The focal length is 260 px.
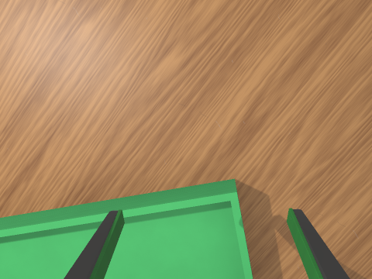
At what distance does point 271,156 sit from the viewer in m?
0.22

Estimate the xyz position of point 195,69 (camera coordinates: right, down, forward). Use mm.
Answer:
(9, -61, 223)

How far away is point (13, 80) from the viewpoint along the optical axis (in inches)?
9.77

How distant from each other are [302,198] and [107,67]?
0.21 m

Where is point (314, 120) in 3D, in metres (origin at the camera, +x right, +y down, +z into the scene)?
(0.111, -0.016, 0.214)

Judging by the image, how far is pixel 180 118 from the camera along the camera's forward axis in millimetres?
230

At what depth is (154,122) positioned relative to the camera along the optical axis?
0.23 metres

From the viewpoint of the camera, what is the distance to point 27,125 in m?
0.25

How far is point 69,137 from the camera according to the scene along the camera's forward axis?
0.25 meters

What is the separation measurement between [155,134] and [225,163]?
6.8 centimetres

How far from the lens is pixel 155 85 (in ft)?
0.75

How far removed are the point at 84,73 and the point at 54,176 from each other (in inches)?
4.06

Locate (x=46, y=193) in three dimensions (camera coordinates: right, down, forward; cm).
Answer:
(-13.5, 5.3, 25.9)

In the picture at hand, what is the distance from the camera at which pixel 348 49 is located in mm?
202

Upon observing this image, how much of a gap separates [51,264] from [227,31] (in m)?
0.28

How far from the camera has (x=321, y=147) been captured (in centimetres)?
21.6

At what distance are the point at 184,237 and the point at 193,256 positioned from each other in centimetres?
2.0
